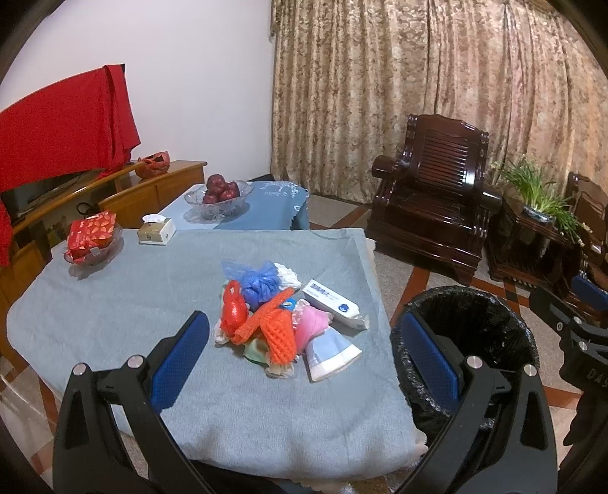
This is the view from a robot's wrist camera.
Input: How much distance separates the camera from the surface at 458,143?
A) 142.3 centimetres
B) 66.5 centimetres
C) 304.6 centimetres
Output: A
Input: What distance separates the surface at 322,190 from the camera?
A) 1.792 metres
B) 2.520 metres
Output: B
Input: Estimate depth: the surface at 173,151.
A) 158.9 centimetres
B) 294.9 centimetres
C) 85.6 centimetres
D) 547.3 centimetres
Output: A
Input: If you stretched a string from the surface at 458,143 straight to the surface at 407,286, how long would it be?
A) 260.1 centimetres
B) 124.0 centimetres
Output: B
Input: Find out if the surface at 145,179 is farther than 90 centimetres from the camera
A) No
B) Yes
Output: B
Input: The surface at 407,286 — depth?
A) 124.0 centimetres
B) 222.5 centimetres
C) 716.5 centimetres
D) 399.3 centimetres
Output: A
